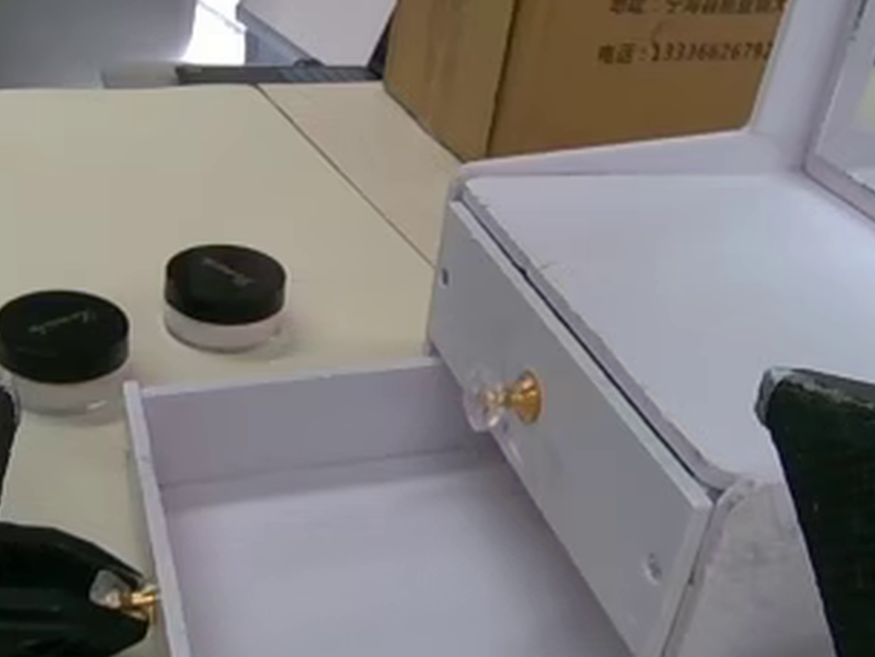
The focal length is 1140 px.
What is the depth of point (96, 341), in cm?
42.2
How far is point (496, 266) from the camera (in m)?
0.32
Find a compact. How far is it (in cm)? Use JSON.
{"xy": [225, 295], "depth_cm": 46.9}
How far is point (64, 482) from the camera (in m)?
0.39
